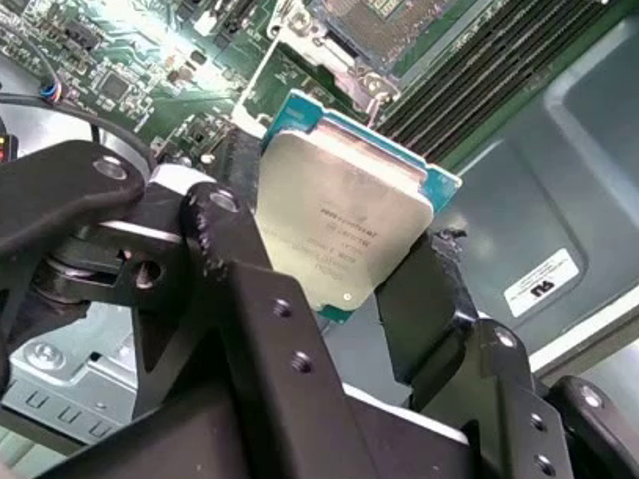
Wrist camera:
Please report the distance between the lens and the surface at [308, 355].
Maybe 81 mm.
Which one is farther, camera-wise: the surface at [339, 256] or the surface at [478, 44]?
The surface at [478, 44] is more distant.
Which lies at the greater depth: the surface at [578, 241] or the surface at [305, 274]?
Looks like the surface at [578, 241].
